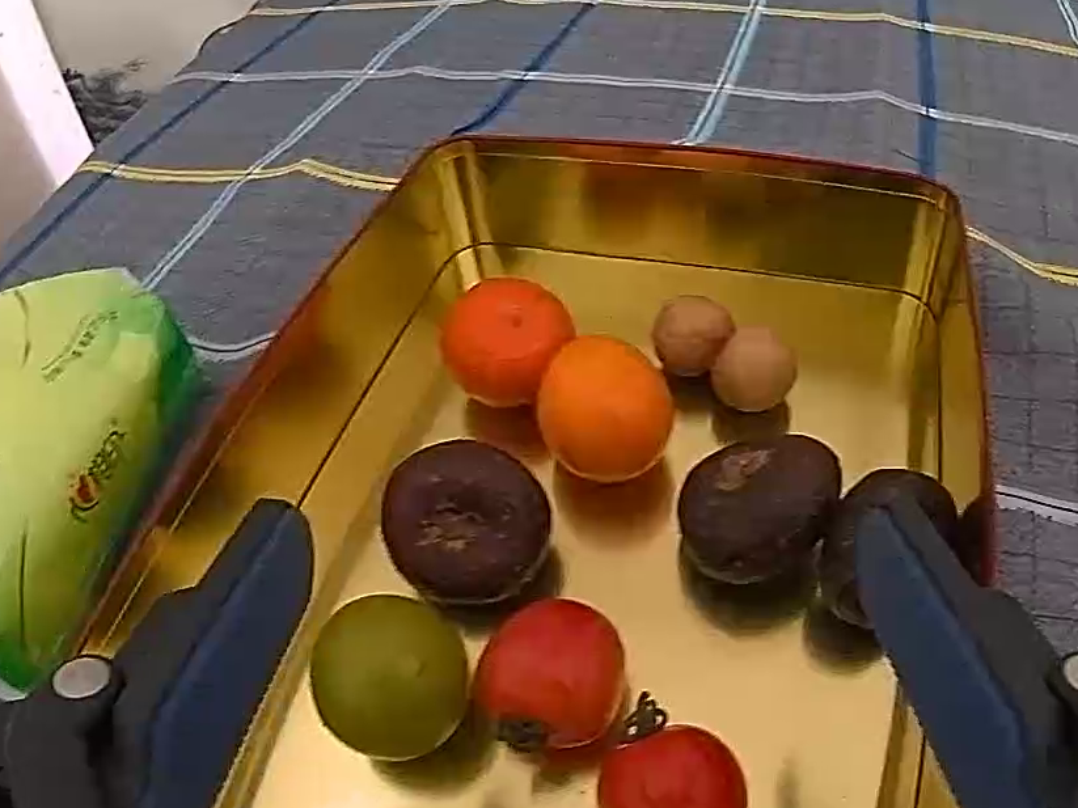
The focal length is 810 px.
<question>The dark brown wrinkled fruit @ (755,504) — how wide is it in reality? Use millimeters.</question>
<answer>about 38 mm</answer>
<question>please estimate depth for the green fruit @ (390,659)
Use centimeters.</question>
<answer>about 15.1 cm</answer>
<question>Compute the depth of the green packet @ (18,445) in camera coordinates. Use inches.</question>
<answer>about 6.9 in</answer>
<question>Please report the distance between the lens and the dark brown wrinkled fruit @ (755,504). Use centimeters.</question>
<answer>about 17.9 cm</answer>
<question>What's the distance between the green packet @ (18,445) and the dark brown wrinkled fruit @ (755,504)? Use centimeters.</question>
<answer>about 19.2 cm</answer>
